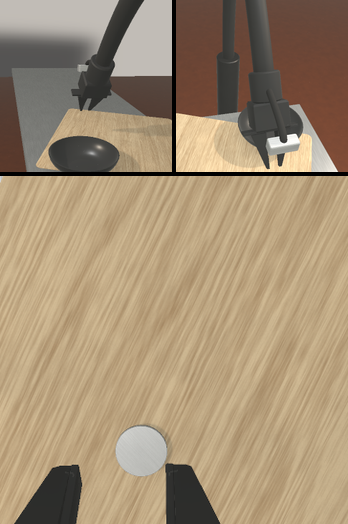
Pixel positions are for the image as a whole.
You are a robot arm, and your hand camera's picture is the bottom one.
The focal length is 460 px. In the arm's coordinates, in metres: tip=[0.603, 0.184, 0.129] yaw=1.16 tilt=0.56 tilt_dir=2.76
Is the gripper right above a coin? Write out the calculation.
Coin: at (140, 450)
Spot straight below the gripper: (144, 396)
Error right in the picture ≈ -0.002 m
Error up in the picture ≈ -0.025 m
Picture right, in the arm's axes = (cos(yaw), sin(yaw)) = (cos(1.16), sin(1.16)) = (0.399, 0.917)
Picture up, in the arm's axes = (-sin(yaw), cos(yaw)) = (-0.917, 0.399)
Move = error right × picture right + error up × picture up = -0.002 × (0.399, 0.917) + (-0.025) × (-0.917, 0.399) = (0.022, -0.012) m
New position = tip + move = (0.603, 0.184) + (0.022, -0.012) = (0.625, 0.172) m
Distance to move = √(0.022² + (-0.012)²) = 0.025 m
Lined up (within 0.02 m)? 0.025 ≥ 0.02, so no
